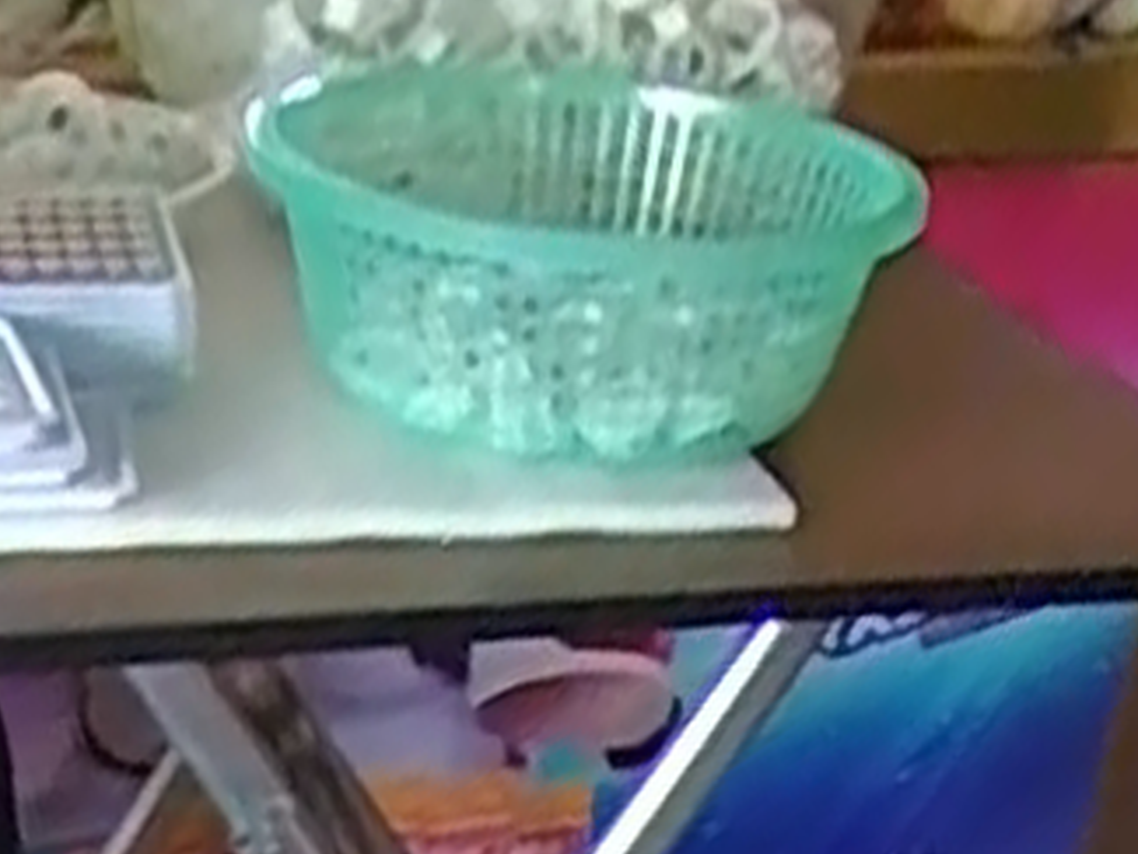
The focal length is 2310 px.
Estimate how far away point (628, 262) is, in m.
0.84
